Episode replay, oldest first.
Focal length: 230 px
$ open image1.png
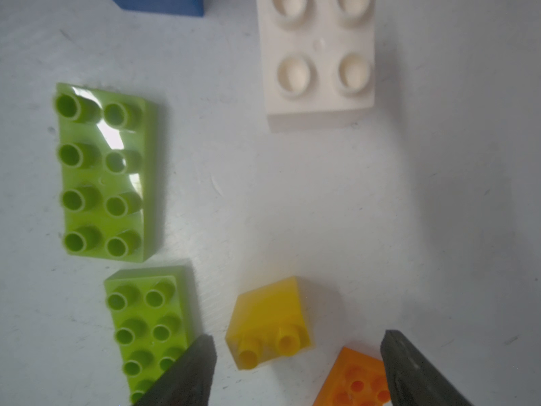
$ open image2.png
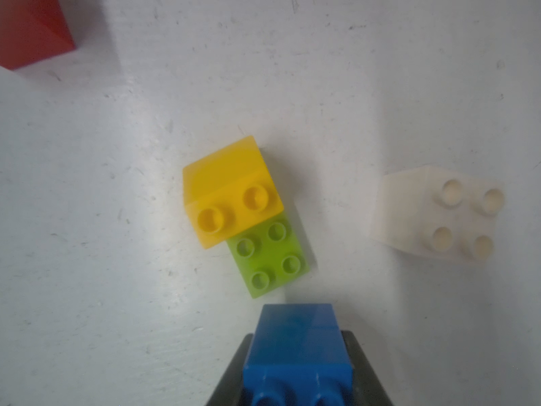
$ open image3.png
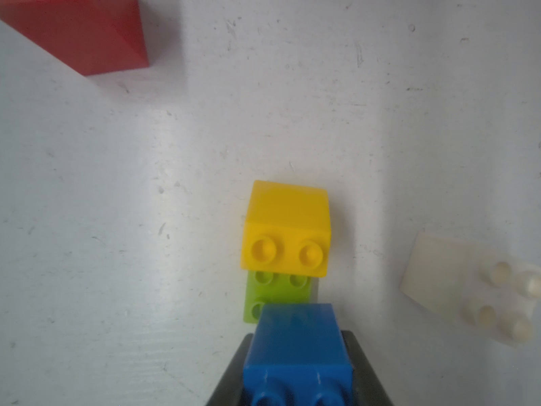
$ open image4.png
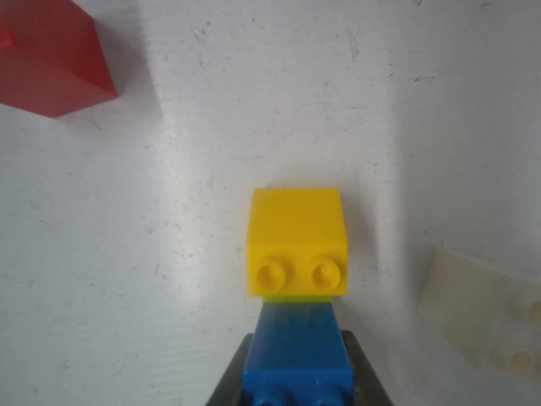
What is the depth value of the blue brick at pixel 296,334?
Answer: approx. 7.6 cm
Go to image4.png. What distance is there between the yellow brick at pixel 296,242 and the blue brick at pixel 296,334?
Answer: approx. 2.9 cm
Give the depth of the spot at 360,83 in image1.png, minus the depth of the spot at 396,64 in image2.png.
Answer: -4.9 cm
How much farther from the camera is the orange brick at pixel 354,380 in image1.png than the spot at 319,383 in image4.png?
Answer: 5.2 cm
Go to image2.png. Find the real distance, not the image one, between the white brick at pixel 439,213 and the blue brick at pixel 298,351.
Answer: approx. 6.8 cm
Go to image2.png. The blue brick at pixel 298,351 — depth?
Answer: approx. 7.1 cm
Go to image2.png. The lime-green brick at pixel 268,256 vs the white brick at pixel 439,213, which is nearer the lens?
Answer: the white brick
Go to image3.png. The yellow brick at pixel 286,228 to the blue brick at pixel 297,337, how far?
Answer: approx. 3.5 cm
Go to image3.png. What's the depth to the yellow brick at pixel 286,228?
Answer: approx. 8.3 cm
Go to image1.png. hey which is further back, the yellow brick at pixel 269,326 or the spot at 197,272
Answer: the spot at 197,272
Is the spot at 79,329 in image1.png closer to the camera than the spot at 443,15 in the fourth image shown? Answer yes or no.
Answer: no
